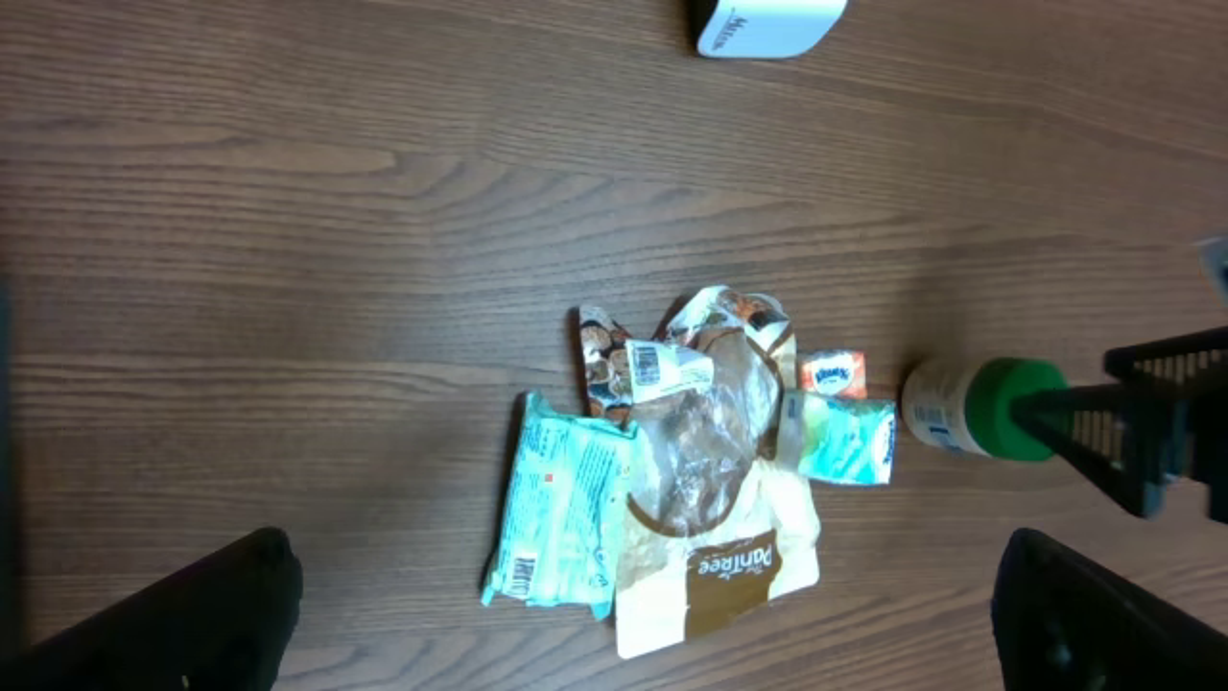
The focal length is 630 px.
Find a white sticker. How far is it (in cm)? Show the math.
Position in the image: (672, 367)
Edge pixels: (631, 371), (711, 362)
Size in pixels = √((711 − 631)² + (371 − 362)²) = 81 px
Actual size ≈ 4.9 cm
Depth = focal length × actual size ÷ size in pixels = 630 × 4.9 ÷ 81 = 38.1 cm
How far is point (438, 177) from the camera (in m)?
0.368
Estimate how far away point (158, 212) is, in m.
0.327
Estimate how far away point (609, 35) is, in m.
0.399
